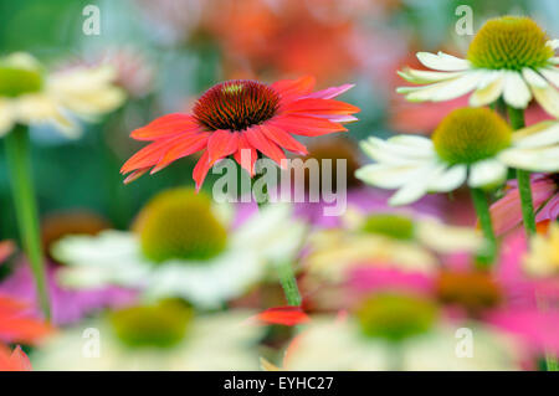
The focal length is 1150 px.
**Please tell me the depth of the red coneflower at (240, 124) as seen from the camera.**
0.509 m

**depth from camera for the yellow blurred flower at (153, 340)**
0.362 m

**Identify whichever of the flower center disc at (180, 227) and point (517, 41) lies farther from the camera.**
point (517, 41)

